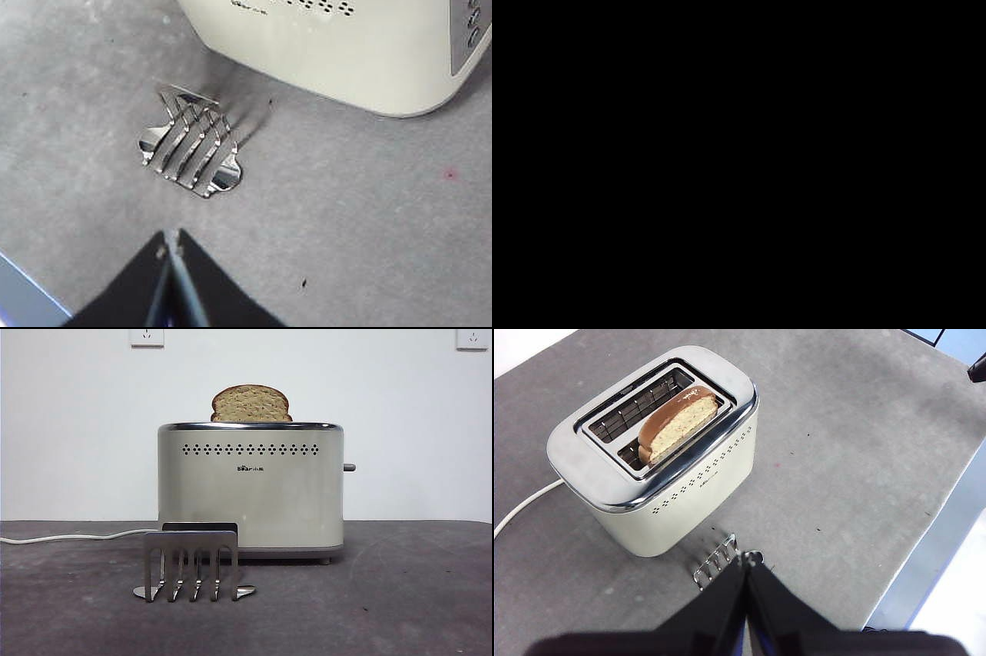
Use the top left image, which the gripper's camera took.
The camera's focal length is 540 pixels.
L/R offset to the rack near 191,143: Right by 1.9 cm
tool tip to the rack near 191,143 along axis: 36.9 cm
